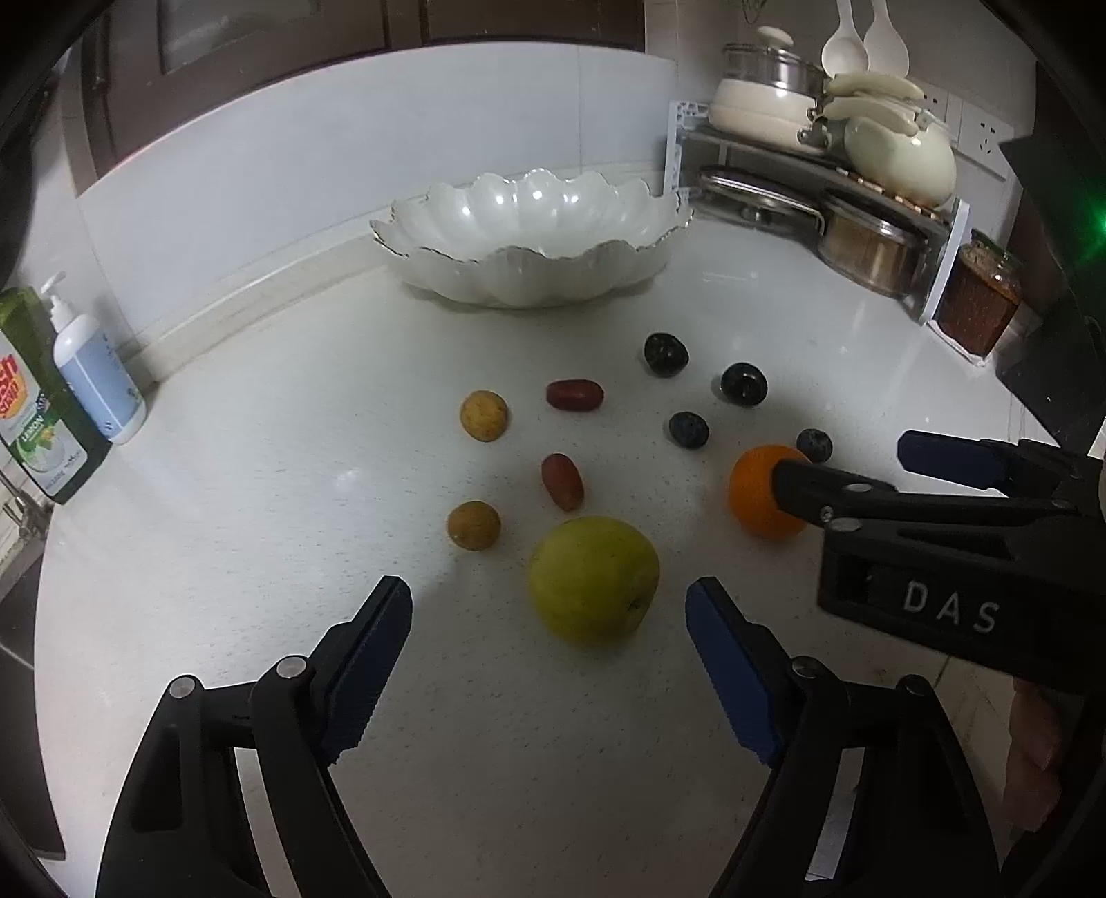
The true width of the green apple is five centimetres.
Looking through the camera, the white scalloped bowl is about forty-two centimetres away.
The photo places the green apple at a depth of thirteen centimetres.
